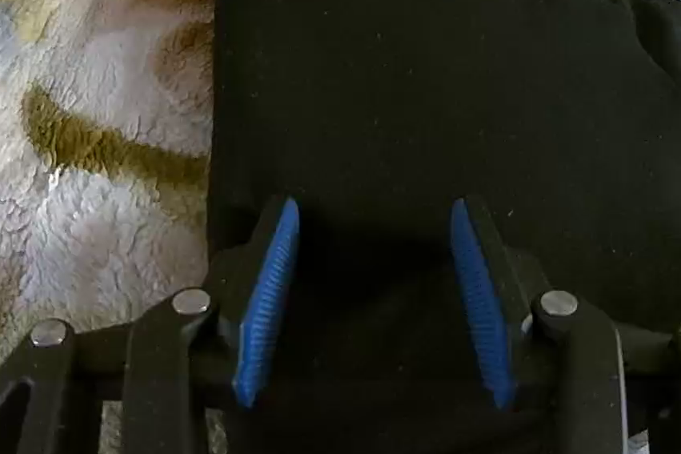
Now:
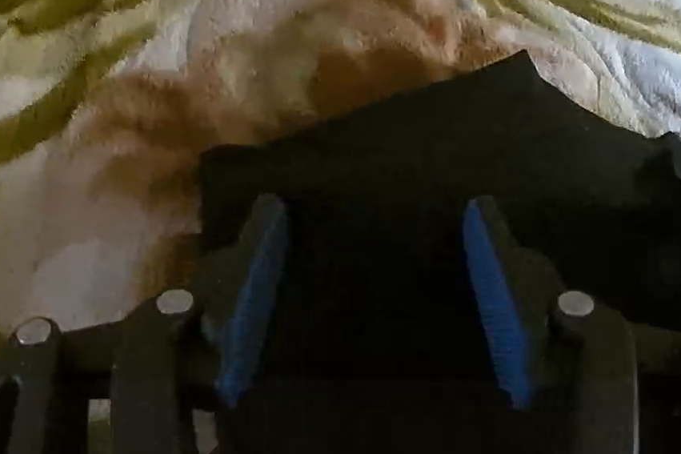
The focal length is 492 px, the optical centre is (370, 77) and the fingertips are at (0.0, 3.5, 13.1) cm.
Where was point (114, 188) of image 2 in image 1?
[147, 2]
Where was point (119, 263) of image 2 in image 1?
[148, 37]
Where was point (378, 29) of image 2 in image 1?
out of view
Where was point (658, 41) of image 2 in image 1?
out of view
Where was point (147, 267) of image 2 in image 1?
[168, 39]
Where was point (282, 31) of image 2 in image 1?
out of view
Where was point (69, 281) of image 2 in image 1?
[108, 51]
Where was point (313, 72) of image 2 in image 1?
out of view
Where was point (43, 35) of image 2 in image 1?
out of view
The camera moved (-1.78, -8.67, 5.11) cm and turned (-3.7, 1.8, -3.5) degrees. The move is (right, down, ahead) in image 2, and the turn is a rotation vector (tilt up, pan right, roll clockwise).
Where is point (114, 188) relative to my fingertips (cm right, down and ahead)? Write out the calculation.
Match in image 1: (147, 2)
Lens distortion: too large to triangulate
Depth: about 14.0 cm
Right of the camera: about -8.2 cm
Down from the camera: about 3.6 cm
Offset = (right, down, depth) - fingertips = (-8.2, 3.6, 14.0) - (0.0, 3.5, 13.1) = (-8.2, 0.1, 0.9) cm
Between the fingers? no
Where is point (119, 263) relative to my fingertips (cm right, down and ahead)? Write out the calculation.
Match in image 1: (148, 37)
Lens distortion: too large to triangulate
Depth: about 12.4 cm
Right of the camera: about -7.4 cm
Down from the camera: about 5.5 cm
Offset = (right, down, depth) - fingertips = (-7.4, 5.5, 12.4) - (0.0, 3.5, 13.1) = (-7.4, 2.0, -0.7) cm
Between the fingers? no
